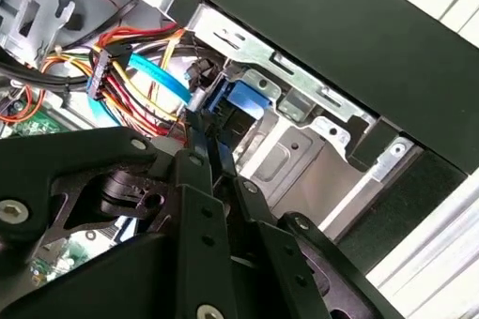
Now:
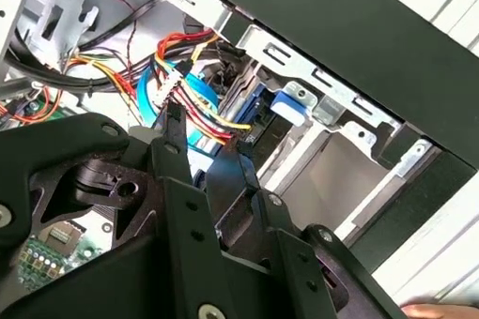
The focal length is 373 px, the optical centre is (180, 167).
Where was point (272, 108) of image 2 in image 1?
[230, 99]
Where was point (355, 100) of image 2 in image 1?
[321, 90]
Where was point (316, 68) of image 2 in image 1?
[274, 52]
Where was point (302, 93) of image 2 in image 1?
[264, 83]
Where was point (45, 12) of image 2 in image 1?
[22, 7]
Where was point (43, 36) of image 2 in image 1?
[21, 32]
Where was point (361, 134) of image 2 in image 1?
[332, 131]
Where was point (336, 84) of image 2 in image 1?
[298, 71]
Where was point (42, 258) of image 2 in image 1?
hidden
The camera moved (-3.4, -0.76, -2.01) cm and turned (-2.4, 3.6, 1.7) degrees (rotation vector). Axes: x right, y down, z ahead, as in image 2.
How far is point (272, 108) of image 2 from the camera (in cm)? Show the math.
Same point in image 1: (230, 99)
Lens distortion: small
With the camera's turn undone = (230, 99) rotated by (2.4, -3.6, -1.7) degrees = (204, 82)
Parallax in x = 204 − 272 = -68 px
Pixels from centre = 204 − 180 = 24 px
Depth = (focal length × move right − pixels from centre × move ahead) ÷ parallax = (373 × (-3.4) − 24 × (-2.01)) ÷ (-68) = (-1268.2 − (-48.24)) ÷ (-68) = -1219.96 ÷ (-68) = 17.9 cm
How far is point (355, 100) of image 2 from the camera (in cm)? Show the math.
Same point in image 1: (321, 90)
Lens distortion: small
With the camera's turn undone = (321, 90) rotated by (2.4, -3.6, -1.7) degrees = (293, 72)
Parallax in x = 293 − 355 = -62 px
Pixels from centre = 293 − 180 = 113 px
Depth = (focal length × move right − pixels from centre × move ahead) ÷ parallax = (373 × (-3.4) − 113 × (-2.01)) ÷ (-62) = (-1268.2 − (-227.13)) ÷ (-62) = -1041.07 ÷ (-62) = 16.8 cm
